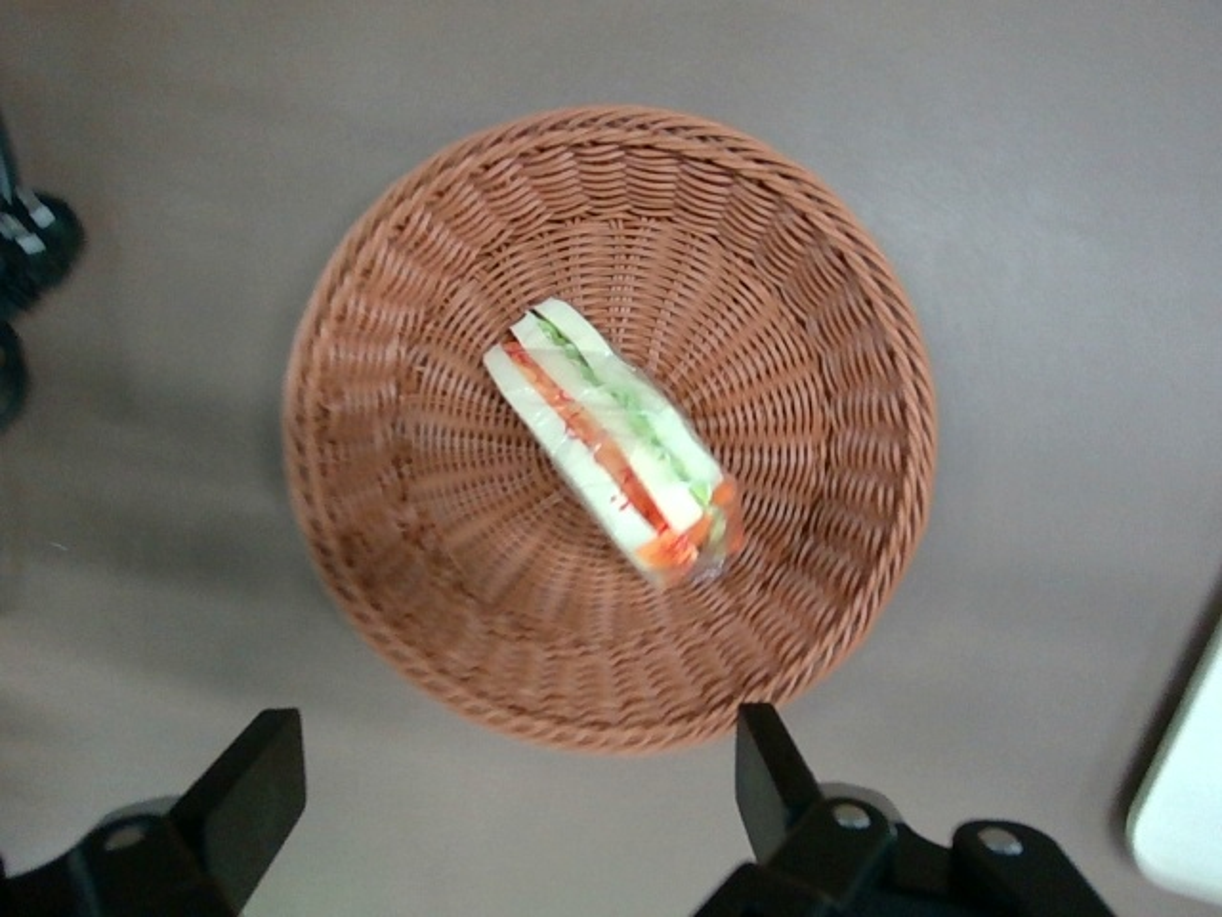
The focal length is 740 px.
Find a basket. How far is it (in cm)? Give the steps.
Location: (403, 344)
Opposite edges: (320, 572), (896, 284)
Size in the image = √((896 − 320)² + (572 − 284)²) = 644 px
Real size ≈ 29.0 cm
Distance from the camera = focal length × real size ÷ size in the image = 740 × 29.0 ÷ 644 = 33.3 cm
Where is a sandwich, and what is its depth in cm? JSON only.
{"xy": [611, 440], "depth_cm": 28.3}
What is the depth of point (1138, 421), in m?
0.379
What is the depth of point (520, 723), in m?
0.356
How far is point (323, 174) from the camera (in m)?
0.363
